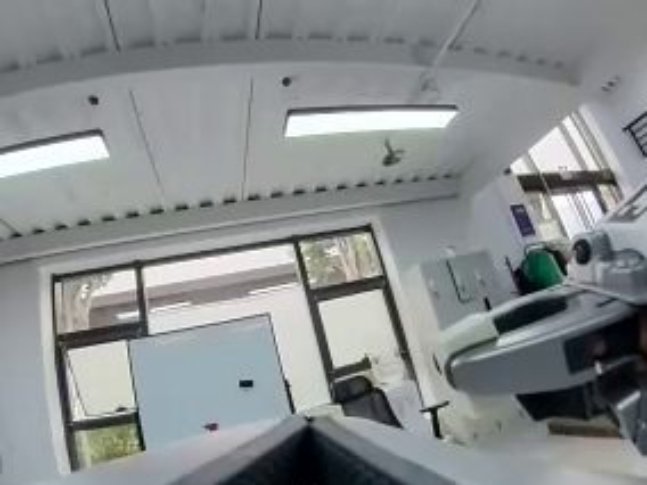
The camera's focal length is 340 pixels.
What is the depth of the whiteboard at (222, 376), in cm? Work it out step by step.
Actual size ≈ 116.7 cm
Edges: (137, 396), (279, 364)
Size in the image = √((279 − 137)² + (396 − 364)²) = 146 px
Distance from the camera = focal length × actual size / size in the image = 340 × 116.7 / 146 = 271.8 cm
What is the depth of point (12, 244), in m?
2.819
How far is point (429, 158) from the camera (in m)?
3.461
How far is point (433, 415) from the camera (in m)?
2.121
